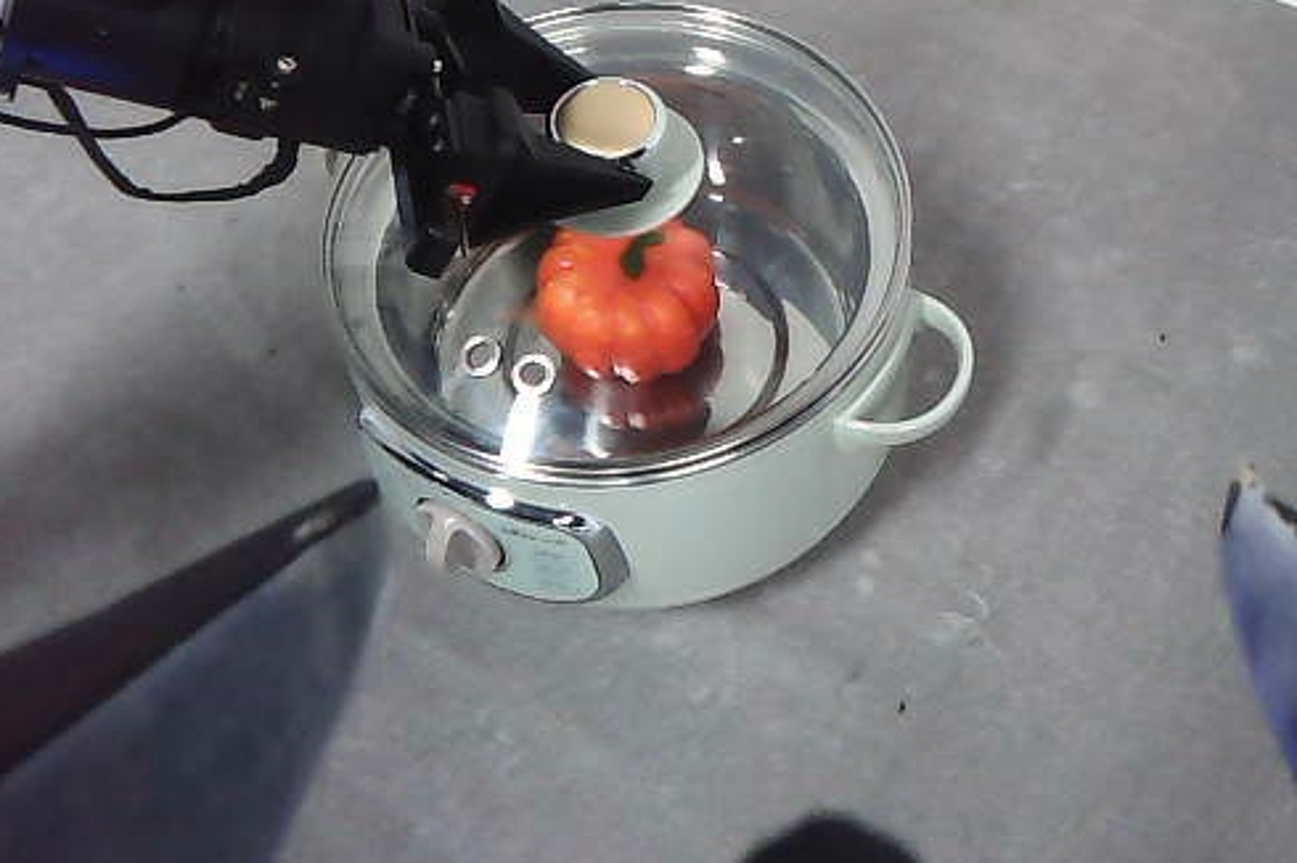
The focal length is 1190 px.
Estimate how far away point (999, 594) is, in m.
0.541
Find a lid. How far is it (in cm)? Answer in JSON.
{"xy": [798, 205], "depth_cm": 56.7}
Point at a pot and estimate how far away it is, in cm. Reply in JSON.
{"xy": [551, 483], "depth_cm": 42.5}
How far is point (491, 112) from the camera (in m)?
0.407
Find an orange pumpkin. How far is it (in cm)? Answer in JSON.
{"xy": [626, 305], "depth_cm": 50.9}
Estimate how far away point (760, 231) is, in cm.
59.1
